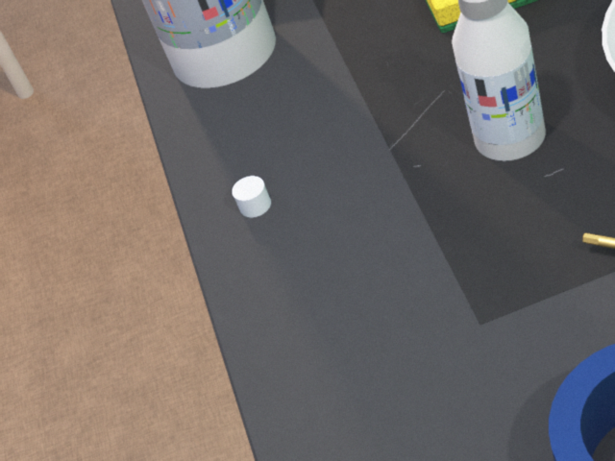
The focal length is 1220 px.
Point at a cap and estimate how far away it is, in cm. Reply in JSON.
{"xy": [252, 196], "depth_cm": 83.8}
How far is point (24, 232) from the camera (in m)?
1.84
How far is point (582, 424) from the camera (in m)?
0.62
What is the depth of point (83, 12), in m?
2.21
